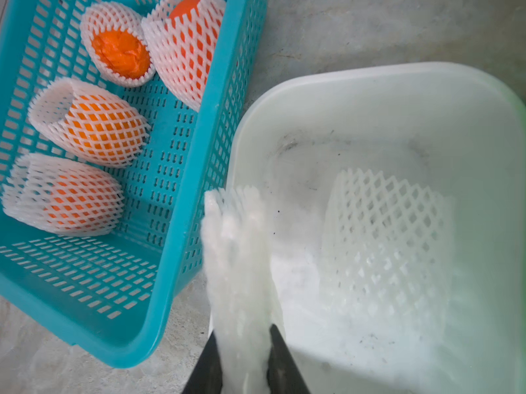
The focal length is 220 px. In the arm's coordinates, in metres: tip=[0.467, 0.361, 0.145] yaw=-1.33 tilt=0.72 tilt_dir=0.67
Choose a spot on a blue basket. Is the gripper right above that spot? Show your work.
Blue basket: pixel (97, 288)
Where the gripper would land: (243, 335)
Offset right in the image ≈ -0.144 m
Offset up in the image ≈ 0.005 m
Image right, in the arm's axes = (cos(yaw), sin(yaw)) = (cos(-1.33), sin(-1.33)) = (0.238, -0.971)
Image up, in the arm's axes = (-sin(yaw), cos(yaw)) = (0.971, 0.238)
Move = offset right × image right + offset up × image up = -0.144 × (0.238, -0.971) + 0.005 × (0.971, 0.238) = (-0.029, 0.141) m
Goal = tip + move = (0.467, 0.361) + (-0.029, 0.141) = (0.438, 0.502) m
Length of the move = √((-0.029)² + 0.141²) = 0.144 m
Lined up (within 0.02 m)? 0.144 ≥ 0.02, so no
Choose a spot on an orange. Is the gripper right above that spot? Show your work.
Orange: pixel (121, 51)
Where the gripper would land: (243, 335)
Offset right in the image ≈ -0.155 m
Offset up in the image ≈ 0.225 m
Image right, in the arm's axes = (cos(yaw), sin(yaw)) = (cos(-1.33), sin(-1.33)) = (0.238, -0.971)
Image up, in the arm's axes = (-sin(yaw), cos(yaw)) = (0.971, 0.238)
Move = offset right × image right + offset up × image up = -0.155 × (0.238, -0.971) + 0.225 × (0.971, 0.238) = (0.182, 0.204) m
Goal = tip + move = (0.467, 0.361) + (0.182, 0.204) = (0.649, 0.565) m
Length of the move = √(0.182² + 0.204²) = 0.273 m
Lined up (within 0.02 m)? 0.273 ≥ 0.02, so no
